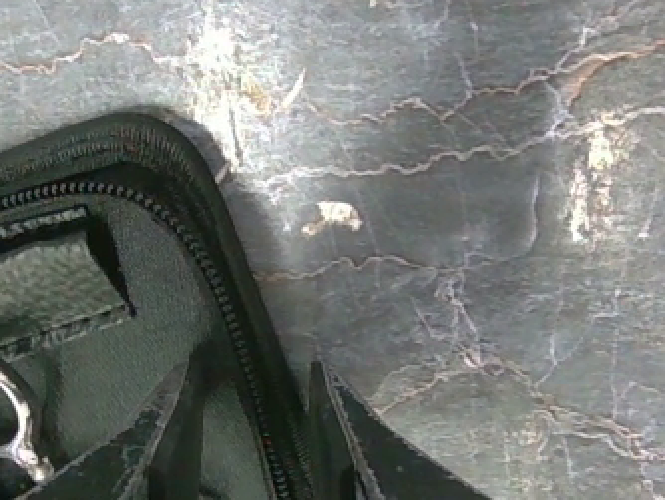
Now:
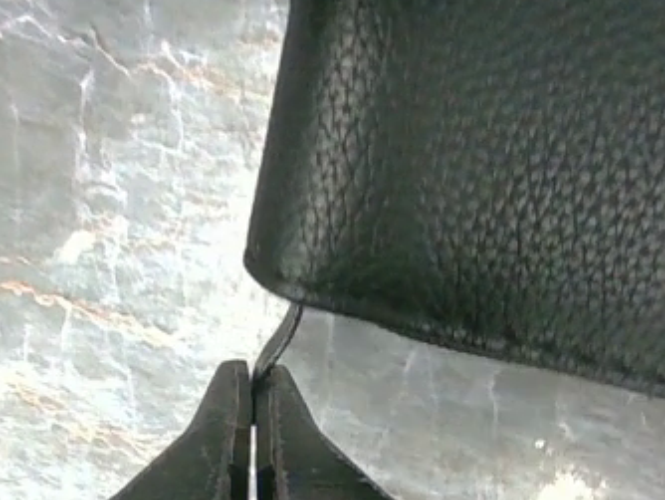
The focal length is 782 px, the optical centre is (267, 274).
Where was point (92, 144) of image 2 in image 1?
out of view
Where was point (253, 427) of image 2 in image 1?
on the gripper
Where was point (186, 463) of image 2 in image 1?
on the gripper
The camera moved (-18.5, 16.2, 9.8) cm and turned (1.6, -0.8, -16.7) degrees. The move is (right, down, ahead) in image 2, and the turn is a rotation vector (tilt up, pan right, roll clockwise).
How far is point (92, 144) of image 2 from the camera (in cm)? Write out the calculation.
Same point in image 1: out of view, so can't triangulate
Depth by eye ≈ 17.0 cm
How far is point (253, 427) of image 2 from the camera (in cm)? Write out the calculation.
Same point in image 1: it moves with the camera, so can't triangulate
Depth by eye ≈ 11.4 cm
